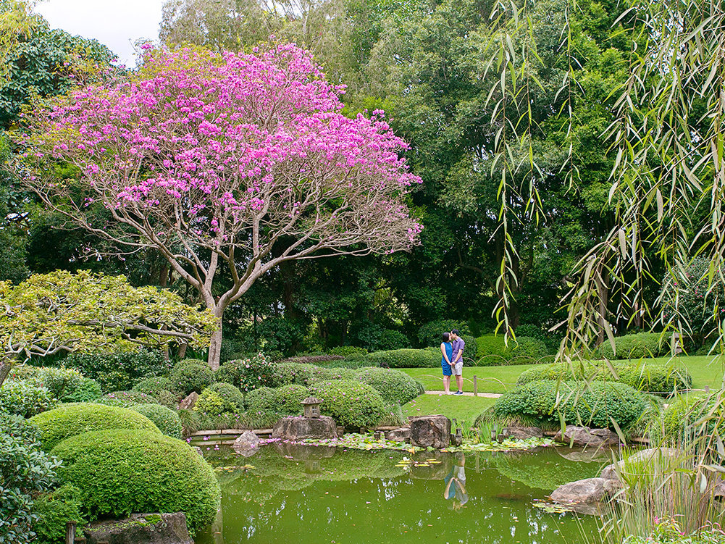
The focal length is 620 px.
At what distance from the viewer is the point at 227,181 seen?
14.1m

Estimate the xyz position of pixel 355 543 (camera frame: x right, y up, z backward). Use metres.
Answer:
(-0.06, -2.11, -4.85)

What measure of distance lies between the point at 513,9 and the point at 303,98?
12.9m

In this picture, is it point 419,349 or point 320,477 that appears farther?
point 419,349

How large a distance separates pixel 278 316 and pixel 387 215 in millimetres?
6757

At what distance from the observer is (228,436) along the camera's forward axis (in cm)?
967

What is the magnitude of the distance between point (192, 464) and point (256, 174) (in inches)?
366

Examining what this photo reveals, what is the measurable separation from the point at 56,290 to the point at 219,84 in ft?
31.5

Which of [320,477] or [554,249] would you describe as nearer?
[320,477]

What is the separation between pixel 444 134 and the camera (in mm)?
19292

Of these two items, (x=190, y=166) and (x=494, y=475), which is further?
(x=190, y=166)

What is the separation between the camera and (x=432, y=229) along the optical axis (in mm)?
20697

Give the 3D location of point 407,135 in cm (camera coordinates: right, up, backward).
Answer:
(144, 436, -1994)

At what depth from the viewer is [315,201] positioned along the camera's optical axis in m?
14.7

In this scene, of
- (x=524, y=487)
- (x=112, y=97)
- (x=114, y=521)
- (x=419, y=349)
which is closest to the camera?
(x=114, y=521)

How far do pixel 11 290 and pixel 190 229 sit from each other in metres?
8.75

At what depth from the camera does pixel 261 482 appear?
6913mm

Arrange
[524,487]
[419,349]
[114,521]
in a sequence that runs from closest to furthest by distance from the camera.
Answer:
[114,521] → [524,487] → [419,349]

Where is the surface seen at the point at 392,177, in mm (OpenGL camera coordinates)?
(729, 2256, -14941)

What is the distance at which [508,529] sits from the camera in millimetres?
5185

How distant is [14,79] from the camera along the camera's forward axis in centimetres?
1662

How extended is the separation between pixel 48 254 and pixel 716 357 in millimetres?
18285

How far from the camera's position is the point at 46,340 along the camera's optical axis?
479 centimetres
